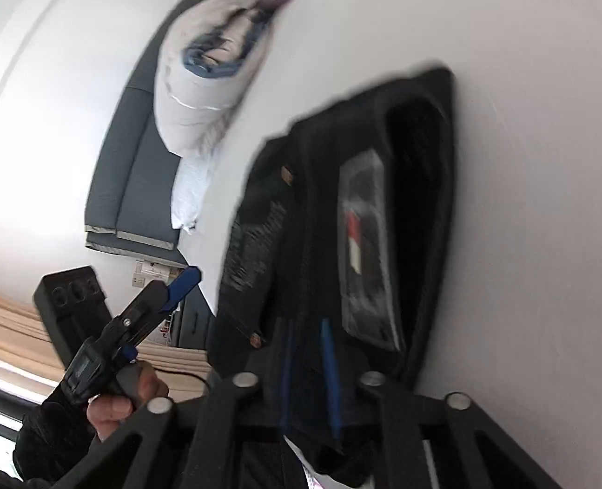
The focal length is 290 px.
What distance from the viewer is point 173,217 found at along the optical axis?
1471 mm

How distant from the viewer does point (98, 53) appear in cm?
135.3

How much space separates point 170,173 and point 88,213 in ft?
2.012

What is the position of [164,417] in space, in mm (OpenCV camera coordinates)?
(-41, 51, 66)

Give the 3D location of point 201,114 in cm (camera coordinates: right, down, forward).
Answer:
(-35.1, -45.7, 88.9)

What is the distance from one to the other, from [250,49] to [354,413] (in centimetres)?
104.3

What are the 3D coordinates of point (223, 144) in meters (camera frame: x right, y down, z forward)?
(-0.296, -0.381, 1.014)

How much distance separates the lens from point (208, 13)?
792 mm

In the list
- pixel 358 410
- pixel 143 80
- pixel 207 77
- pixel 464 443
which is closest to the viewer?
pixel 464 443

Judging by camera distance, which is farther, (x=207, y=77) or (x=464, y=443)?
(x=207, y=77)

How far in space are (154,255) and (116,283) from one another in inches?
16.09

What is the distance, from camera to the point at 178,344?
1.493 m

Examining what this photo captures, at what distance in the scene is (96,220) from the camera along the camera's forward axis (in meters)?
1.461

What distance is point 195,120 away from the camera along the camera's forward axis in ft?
2.994

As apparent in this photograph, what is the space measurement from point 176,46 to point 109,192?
1.084m

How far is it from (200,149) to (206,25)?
1.734 ft

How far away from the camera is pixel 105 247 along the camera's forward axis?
1.520 m

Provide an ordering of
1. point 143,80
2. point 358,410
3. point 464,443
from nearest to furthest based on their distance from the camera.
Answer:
point 464,443 < point 358,410 < point 143,80

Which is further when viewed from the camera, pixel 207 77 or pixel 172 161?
pixel 172 161

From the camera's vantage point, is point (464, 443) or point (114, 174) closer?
point (464, 443)

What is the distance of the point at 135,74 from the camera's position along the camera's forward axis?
140.8cm

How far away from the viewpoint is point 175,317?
5.036 feet

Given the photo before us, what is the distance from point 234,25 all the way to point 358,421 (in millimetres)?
1158
